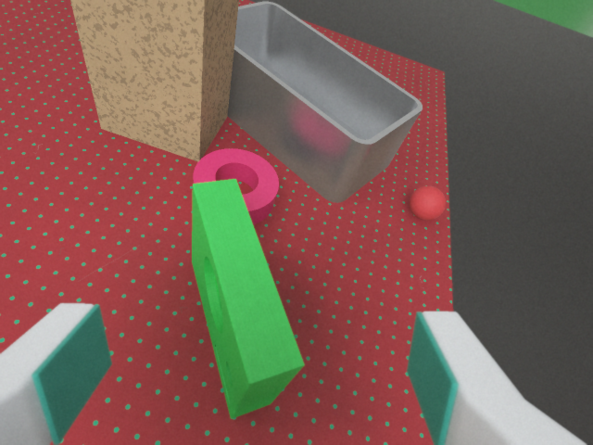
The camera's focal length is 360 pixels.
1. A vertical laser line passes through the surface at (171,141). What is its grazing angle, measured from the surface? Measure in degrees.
0
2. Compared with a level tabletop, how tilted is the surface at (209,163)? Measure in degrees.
0
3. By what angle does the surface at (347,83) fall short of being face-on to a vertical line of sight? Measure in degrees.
90
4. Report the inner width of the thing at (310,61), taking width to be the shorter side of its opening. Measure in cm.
8.7
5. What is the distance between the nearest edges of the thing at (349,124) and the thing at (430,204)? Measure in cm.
3.7
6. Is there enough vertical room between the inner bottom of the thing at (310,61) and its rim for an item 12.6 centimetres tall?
No
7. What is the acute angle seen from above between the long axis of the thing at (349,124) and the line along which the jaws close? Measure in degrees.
42
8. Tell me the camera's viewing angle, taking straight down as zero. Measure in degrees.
39
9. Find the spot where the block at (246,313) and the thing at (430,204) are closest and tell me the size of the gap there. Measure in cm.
16.0
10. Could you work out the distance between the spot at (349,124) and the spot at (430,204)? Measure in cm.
12.1
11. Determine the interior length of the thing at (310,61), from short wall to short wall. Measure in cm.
17.9
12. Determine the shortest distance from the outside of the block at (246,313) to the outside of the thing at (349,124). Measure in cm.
9.9
